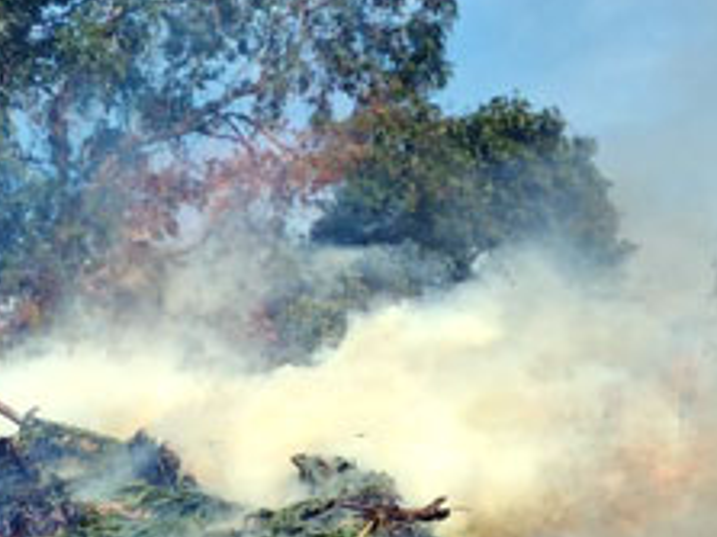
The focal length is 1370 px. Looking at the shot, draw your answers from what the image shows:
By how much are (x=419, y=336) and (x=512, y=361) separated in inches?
38.0

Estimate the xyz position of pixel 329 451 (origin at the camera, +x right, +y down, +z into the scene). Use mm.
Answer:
(-176, 1093, 8166)

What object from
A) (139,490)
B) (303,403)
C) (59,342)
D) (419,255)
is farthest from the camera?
(419,255)

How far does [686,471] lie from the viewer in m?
7.81

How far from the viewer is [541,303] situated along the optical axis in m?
11.0

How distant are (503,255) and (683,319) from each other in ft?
22.8

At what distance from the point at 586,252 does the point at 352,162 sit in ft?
9.71

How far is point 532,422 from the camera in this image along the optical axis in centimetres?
843

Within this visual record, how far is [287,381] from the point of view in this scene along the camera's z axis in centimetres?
957

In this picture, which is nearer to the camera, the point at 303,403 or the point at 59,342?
the point at 303,403

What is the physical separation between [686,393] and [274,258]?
8.06 m

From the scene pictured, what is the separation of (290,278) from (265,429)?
7.13 metres

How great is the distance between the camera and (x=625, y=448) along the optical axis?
804cm

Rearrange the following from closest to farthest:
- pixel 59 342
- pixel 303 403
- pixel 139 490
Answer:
pixel 139 490
pixel 303 403
pixel 59 342

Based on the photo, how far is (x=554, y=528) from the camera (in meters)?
7.35

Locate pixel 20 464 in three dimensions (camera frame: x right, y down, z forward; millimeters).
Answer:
(-1747, 1009, 6899)

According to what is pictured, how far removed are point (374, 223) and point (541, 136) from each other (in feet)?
8.08

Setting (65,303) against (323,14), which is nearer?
(65,303)

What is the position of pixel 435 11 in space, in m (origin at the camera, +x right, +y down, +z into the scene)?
(0.91, -3.22, 18.12)

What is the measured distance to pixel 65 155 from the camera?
16.1 meters

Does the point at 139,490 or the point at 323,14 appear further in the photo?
the point at 323,14

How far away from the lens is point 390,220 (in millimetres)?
16461

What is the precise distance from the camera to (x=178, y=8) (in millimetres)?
16858
